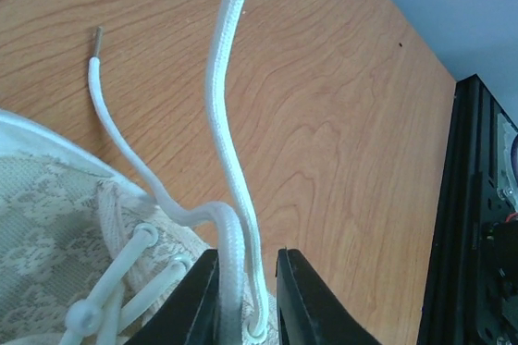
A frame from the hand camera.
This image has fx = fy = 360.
Sideways adjustment for the sneaker @ (x=72, y=254) (m)?
left by 0.061
Teleop check — nudging the hand 0.04m forward, would it still be short of the sneaker @ (x=72, y=254)? (Y/N)
N
